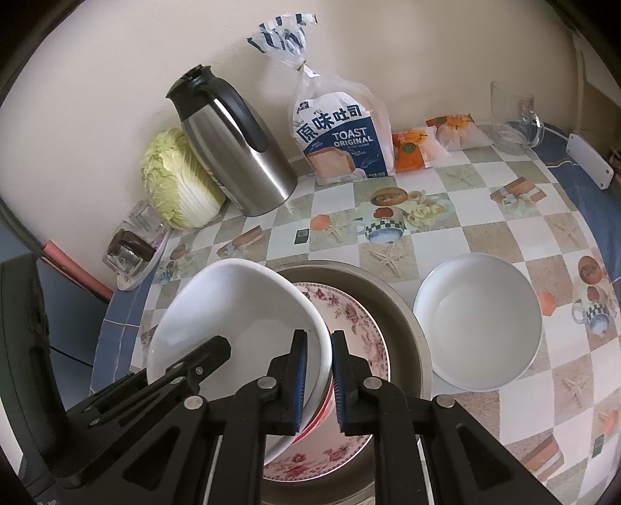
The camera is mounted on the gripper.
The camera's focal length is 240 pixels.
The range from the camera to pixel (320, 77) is 25.1 centimeters.
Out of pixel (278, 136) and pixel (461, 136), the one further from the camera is pixel (278, 136).
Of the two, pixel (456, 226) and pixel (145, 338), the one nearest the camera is pixel (456, 226).
